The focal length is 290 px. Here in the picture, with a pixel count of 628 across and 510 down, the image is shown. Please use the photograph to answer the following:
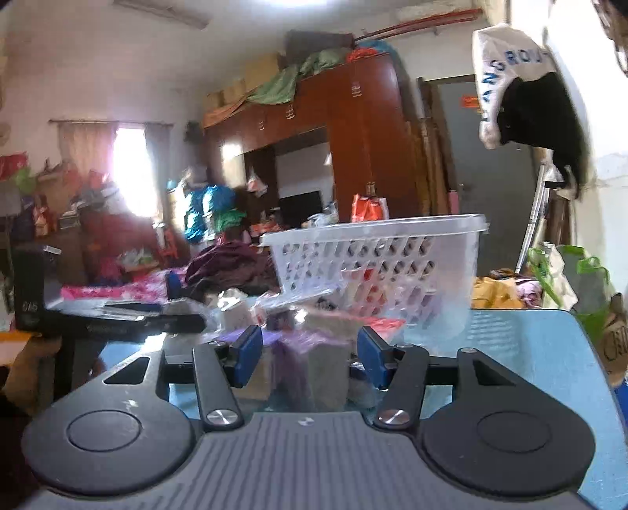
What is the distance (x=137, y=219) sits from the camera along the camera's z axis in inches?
113.36

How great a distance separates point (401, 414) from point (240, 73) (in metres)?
4.146

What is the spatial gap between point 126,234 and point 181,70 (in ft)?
7.434

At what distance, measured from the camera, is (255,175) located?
3.356 meters

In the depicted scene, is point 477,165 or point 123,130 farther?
point 123,130

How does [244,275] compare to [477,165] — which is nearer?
[244,275]

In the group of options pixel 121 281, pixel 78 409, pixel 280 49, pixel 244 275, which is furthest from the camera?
pixel 280 49

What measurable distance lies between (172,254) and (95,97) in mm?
2420

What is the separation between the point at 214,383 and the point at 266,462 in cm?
3.2

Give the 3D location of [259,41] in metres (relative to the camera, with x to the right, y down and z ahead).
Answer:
(-0.611, -2.620, 2.698)

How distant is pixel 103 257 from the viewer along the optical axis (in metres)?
2.520

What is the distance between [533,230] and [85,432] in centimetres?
197.9

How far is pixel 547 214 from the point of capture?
4.147 feet

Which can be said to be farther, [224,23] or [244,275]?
[224,23]

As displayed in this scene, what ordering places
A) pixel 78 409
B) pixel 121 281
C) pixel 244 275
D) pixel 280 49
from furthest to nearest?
pixel 280 49 > pixel 121 281 > pixel 244 275 > pixel 78 409

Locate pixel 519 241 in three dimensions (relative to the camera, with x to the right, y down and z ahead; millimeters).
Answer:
(1812, -186, 2074)

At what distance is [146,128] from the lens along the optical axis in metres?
3.207

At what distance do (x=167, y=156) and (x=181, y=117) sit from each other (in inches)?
26.78

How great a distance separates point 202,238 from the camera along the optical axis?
3.300 meters

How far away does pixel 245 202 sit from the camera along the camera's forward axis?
3393 millimetres

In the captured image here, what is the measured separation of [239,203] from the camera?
135.47 inches

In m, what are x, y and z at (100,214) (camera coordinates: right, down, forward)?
(-2.273, -0.532, 2.535)

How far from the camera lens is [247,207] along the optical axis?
3.385m
